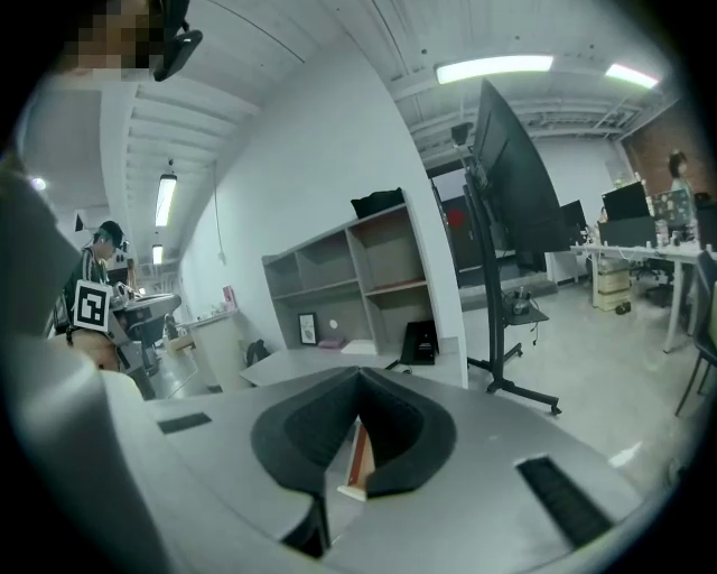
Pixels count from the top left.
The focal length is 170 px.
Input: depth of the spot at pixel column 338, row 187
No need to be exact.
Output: 0.78m
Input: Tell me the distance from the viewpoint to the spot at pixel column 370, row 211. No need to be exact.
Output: 0.66m
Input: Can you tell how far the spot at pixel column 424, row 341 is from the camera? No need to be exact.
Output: 0.59m
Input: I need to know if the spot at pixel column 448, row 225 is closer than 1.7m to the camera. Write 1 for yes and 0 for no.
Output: 0
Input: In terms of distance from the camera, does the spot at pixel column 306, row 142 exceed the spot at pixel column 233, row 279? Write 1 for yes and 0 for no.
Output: 0
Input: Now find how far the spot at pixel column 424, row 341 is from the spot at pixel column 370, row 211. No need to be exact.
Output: 0.55m
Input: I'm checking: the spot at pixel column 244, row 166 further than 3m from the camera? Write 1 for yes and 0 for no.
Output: 0
